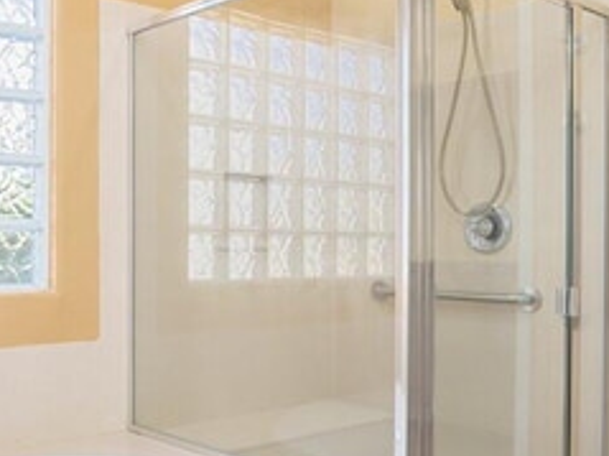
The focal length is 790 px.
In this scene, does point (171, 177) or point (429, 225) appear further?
point (171, 177)

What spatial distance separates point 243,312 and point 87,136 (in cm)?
71

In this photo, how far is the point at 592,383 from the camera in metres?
2.38

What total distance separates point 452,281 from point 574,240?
1.88 ft

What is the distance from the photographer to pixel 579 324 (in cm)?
236

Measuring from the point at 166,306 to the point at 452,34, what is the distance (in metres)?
1.11

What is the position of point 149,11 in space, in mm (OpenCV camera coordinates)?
(-501, -684, 2458)

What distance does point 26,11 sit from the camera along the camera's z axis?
225 cm

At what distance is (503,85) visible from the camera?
2154mm

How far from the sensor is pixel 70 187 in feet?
7.42

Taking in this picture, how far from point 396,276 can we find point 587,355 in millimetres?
852

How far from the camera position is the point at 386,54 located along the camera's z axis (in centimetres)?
184

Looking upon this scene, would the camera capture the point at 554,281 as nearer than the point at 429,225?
No

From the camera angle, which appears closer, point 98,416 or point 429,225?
point 429,225

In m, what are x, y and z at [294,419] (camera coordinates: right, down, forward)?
(-0.04, 0.51, 2.10)

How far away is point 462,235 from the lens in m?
2.00

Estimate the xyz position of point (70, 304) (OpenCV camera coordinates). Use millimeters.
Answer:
(-703, 228, 2258)

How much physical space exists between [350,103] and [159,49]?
2.36 feet

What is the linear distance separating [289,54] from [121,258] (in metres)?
0.81

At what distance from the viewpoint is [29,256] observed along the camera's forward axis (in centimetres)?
225

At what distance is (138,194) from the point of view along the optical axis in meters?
2.40
